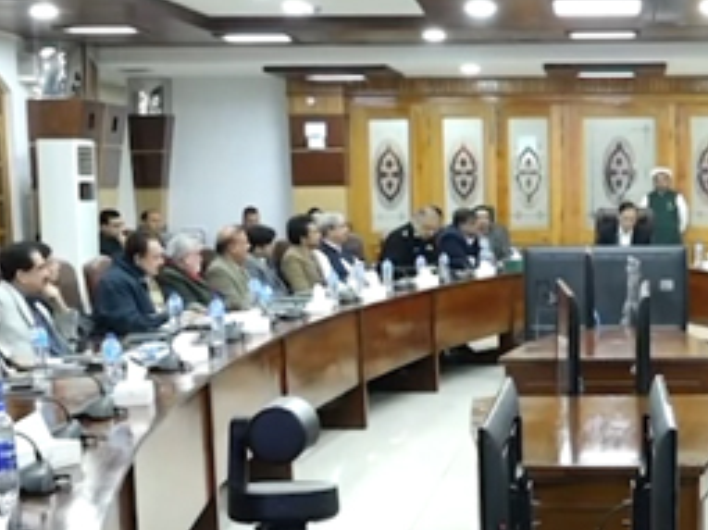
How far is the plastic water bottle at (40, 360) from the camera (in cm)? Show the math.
Opposite edges: (38, 325), (41, 393)
Real span ≈ 25.9 cm
Span in the image = √((41 − 38)² + (393 − 325)²) = 68 px
Focal length ≈ 1650 px
Distance = focal length × real span / span in the image = 1650 × 25.9 / 68 = 628.5 cm
